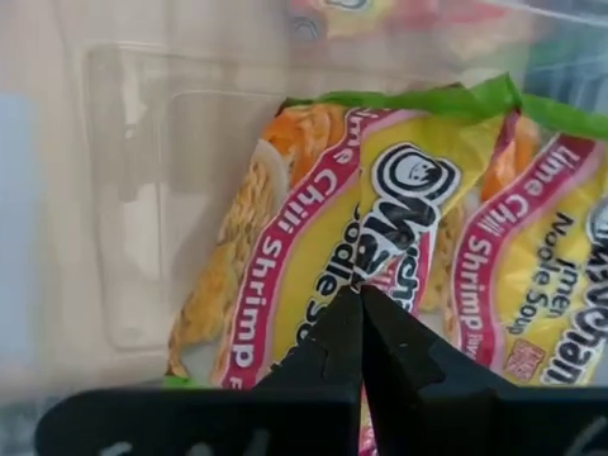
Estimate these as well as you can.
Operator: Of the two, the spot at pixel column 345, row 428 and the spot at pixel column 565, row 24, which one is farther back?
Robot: spot at pixel column 565, row 24
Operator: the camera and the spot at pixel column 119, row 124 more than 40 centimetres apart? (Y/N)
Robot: N
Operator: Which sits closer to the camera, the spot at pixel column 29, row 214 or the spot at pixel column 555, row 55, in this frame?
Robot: spot at pixel column 29, row 214
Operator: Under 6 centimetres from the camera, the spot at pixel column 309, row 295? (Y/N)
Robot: N
